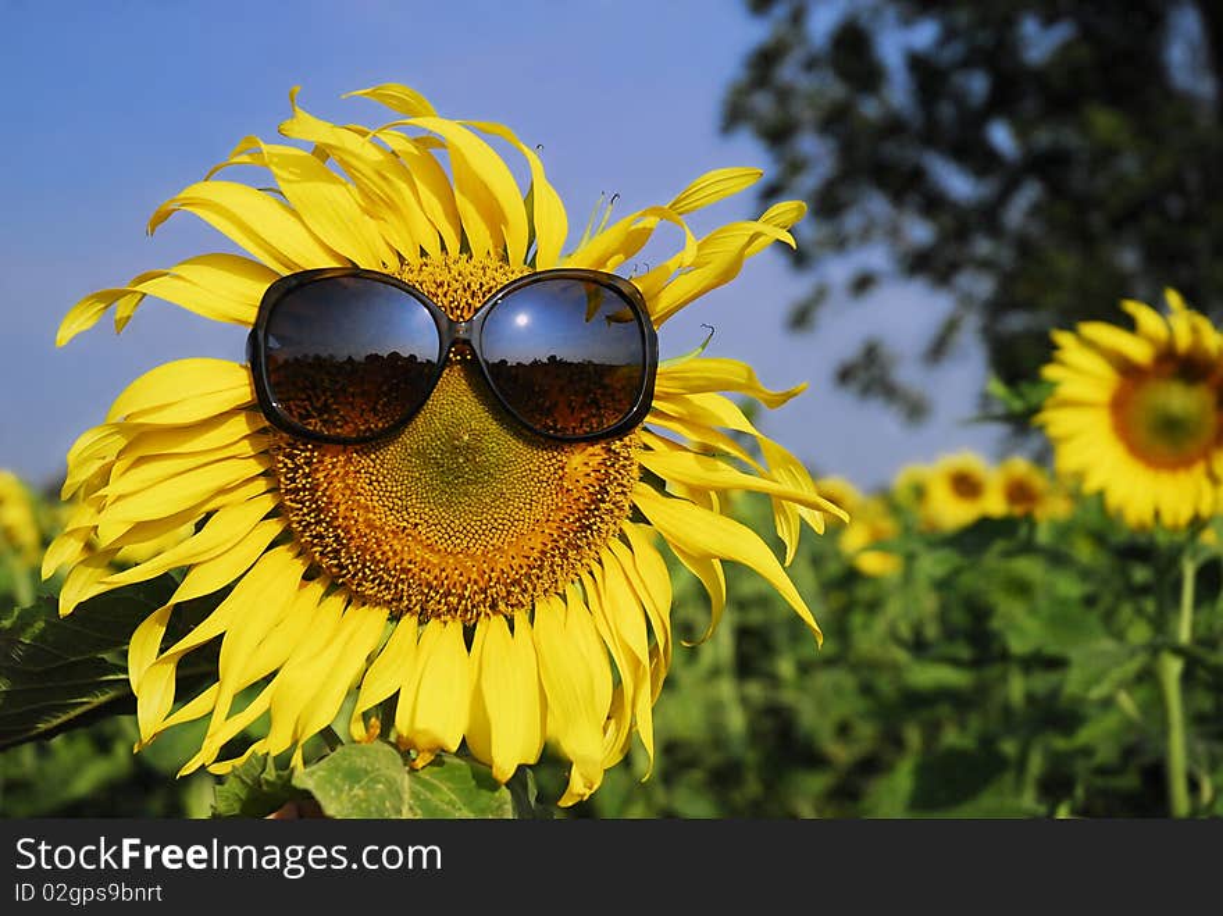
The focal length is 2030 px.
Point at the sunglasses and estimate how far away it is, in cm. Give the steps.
Pixel: (409, 342)
Edges: (248, 353), (656, 353)
Span in pixels = 656 - 248 = 408 px
Actual span: about 14.8 cm
Depth = focal length * actual span / span in pixels = 2030 * 14.8 / 408 = 73.6 cm
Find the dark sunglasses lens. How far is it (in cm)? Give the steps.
Pixel: (349, 356)
Edges: (266, 357), (438, 353)
Span in pixels = sqrt((438 - 266)^2 + (357 - 353)^2) = 172 px
Actual span: about 6.2 cm
Depth = focal length * actual span / span in pixels = 2030 * 6.2 / 172 = 73.2 cm
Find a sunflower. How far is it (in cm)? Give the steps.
Pixel: (432, 502)
Edges: (66, 496), (788, 452)
Span in pixels = sqrt((788 - 66)^2 + (496 - 452)^2) = 723 px
Actual span: about 26.6 cm
Depth = focal length * actual span / span in pixels = 2030 * 26.6 / 723 = 74.7 cm
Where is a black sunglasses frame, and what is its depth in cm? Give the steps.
Pixel: (446, 345)
Edges: (246, 350), (658, 345)
Span in pixels = sqrt((658 - 246)^2 + (350 - 345)^2) = 412 px
Actual span: about 14.8 cm
Depth = focal length * actual span / span in pixels = 2030 * 14.8 / 412 = 72.9 cm
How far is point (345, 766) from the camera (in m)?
0.686
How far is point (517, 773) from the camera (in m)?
0.745
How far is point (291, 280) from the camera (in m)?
0.725
